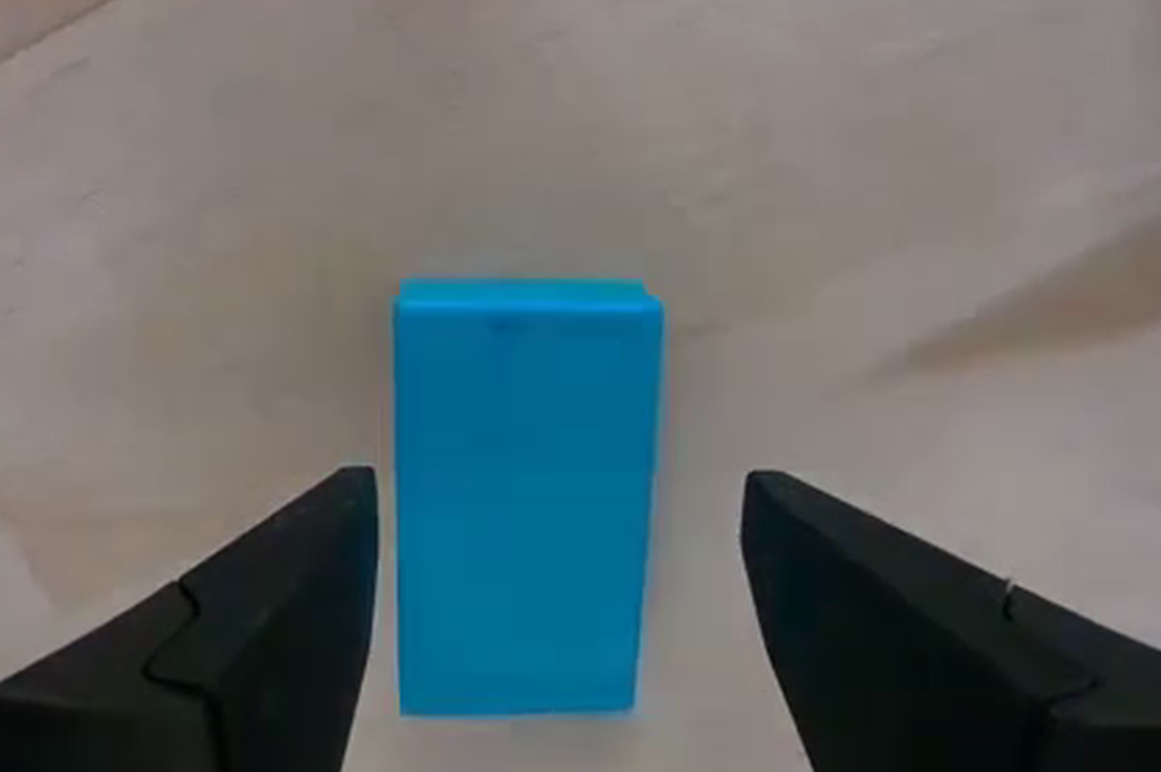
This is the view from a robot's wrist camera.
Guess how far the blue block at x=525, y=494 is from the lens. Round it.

approximately 12 centimeters

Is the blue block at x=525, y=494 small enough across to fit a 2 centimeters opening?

no

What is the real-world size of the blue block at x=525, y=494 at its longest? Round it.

approximately 6 centimeters

